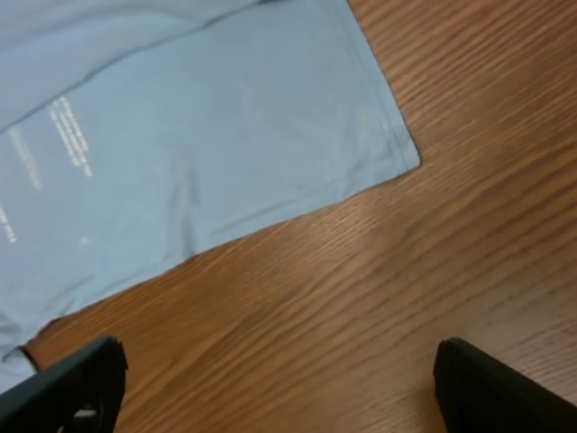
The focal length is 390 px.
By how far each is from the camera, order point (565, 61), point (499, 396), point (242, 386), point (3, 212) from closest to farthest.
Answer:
point (499, 396) < point (565, 61) < point (242, 386) < point (3, 212)

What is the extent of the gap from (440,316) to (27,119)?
1.323 feet

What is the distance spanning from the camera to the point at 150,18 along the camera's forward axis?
1.028ft

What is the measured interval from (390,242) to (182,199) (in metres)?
0.17

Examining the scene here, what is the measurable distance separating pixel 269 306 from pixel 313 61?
0.19 metres

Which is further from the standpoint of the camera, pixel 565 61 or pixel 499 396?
pixel 565 61

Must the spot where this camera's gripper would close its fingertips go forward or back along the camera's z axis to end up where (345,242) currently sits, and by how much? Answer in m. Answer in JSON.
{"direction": "forward", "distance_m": 0.195}

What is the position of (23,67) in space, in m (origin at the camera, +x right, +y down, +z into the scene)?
(-0.250, -0.140, 0.358)

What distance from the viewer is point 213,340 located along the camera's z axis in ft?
1.10

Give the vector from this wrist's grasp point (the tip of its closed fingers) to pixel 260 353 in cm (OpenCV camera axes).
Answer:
(-2.1, 7.8, 22.8)

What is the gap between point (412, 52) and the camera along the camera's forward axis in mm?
260

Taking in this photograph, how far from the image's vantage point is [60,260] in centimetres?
37.4

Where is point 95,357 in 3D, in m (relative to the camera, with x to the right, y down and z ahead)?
(-0.040, 0.029, 0.080)

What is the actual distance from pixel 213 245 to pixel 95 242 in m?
0.12

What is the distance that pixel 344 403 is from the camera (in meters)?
0.31

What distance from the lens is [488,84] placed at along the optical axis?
250mm

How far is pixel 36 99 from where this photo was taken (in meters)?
0.36

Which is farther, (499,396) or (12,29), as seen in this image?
(12,29)

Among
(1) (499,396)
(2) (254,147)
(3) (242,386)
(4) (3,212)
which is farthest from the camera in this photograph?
(4) (3,212)

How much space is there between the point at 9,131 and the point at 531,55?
1.460ft

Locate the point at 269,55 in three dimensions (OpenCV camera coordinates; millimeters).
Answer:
(-14, -119, 289)

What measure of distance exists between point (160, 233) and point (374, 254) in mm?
181

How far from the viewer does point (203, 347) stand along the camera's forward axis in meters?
0.34

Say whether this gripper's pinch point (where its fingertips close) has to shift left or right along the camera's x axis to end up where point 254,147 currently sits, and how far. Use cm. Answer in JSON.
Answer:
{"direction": "left", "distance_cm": 2.4}

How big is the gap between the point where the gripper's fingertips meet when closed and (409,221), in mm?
202

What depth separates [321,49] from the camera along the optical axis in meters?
0.28
